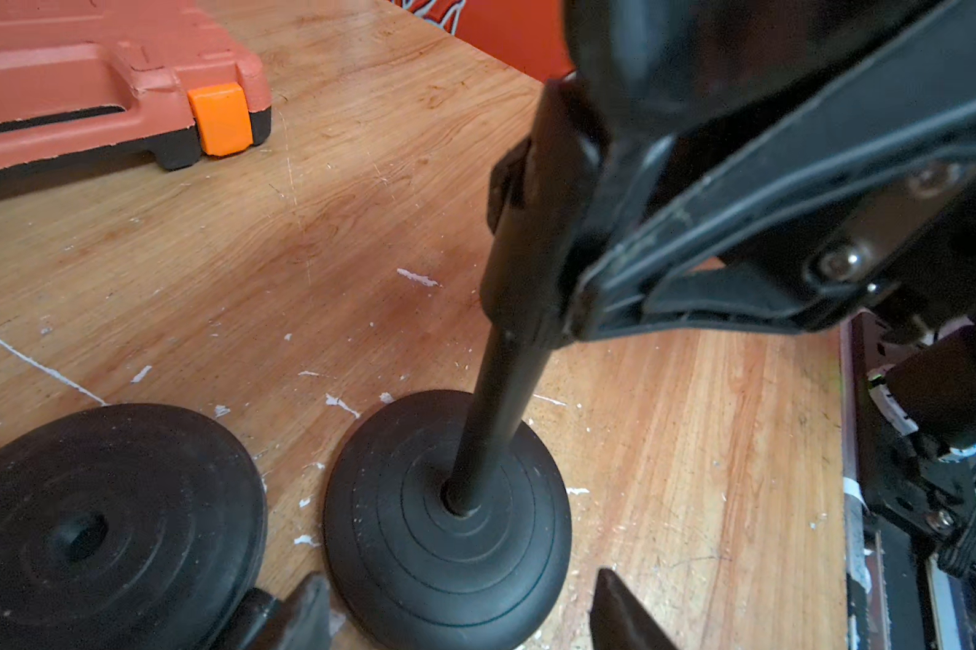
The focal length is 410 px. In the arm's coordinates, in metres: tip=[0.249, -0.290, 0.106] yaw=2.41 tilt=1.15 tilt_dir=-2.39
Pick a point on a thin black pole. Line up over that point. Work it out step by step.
Thin black pole: at (491, 409)
Going straight down, the gripper lands at: (419, 636)
Gap right in the picture ≈ 0.008 m
Gap up in the picture ≈ 0.042 m
Picture right, in the arm's axes = (cos(yaw), sin(yaw)) = (cos(2.41), sin(2.41)) = (-0.744, 0.668)
Picture up, in the arm's axes = (-sin(yaw), cos(yaw)) = (-0.668, -0.744)
Move = gap right * picture right + gap up * picture up = 0.008 * (-0.744, 0.668) + 0.042 * (-0.668, -0.744) = (-0.034, -0.026) m
New position = tip + move = (0.249, -0.290) + (-0.034, -0.026) = (0.215, -0.316) m
Distance to move = sqrt((-0.034)^2 + (-0.026)^2) = 0.043 m
Lined up before moving (within 0.02 m)? 0.043 >= 0.02, so no
